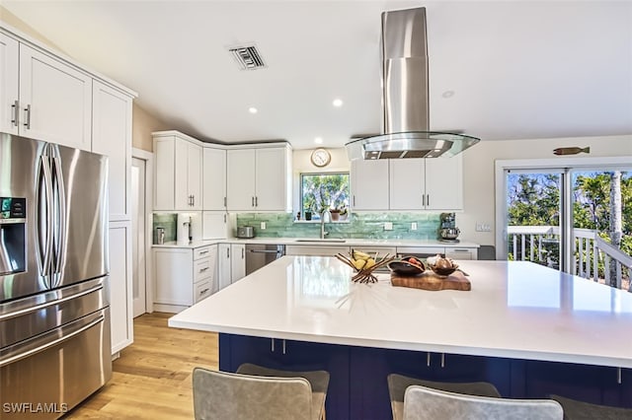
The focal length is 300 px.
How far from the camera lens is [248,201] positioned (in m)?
4.52

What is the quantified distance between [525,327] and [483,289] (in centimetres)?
57

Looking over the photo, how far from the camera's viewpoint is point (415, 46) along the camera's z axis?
215cm

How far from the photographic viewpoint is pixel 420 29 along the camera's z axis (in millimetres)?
2172

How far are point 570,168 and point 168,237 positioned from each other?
5.59 meters

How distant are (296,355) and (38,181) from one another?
173 centimetres

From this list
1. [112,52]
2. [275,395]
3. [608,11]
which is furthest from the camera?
[112,52]

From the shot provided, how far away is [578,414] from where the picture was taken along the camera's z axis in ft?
3.48

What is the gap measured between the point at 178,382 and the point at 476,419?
2.27 meters

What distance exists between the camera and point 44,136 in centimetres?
194

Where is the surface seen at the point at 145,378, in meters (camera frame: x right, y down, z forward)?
(-1.36, 1.34, 2.37)

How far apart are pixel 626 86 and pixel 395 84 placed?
2715mm

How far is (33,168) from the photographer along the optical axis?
65.4 inches

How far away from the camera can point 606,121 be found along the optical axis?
11.7ft

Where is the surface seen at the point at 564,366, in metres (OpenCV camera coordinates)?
(1.01, 0.64, 1.21)

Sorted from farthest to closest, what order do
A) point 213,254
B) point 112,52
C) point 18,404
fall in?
point 213,254 > point 112,52 > point 18,404

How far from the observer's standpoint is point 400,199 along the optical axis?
13.5ft

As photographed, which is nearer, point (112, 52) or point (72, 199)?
point (72, 199)

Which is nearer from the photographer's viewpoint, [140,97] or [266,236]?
[140,97]

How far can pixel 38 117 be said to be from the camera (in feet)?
6.23

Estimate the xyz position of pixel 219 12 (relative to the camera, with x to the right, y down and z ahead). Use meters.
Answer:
(-0.76, -1.56, 2.34)

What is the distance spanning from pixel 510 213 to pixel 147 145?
498 centimetres

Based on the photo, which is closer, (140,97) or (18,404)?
(18,404)
